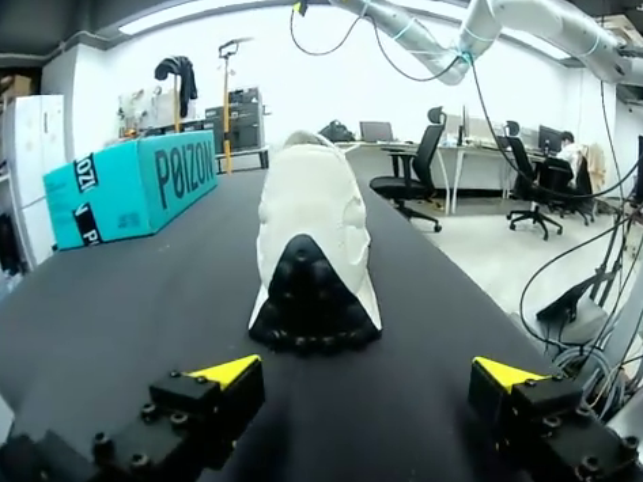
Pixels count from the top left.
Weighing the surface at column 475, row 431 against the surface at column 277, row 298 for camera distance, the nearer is the surface at column 475, row 431.
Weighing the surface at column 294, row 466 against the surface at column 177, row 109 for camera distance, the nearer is the surface at column 294, row 466.
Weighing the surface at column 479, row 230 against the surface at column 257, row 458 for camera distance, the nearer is the surface at column 257, row 458.
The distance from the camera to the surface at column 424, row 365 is 0.16 m.
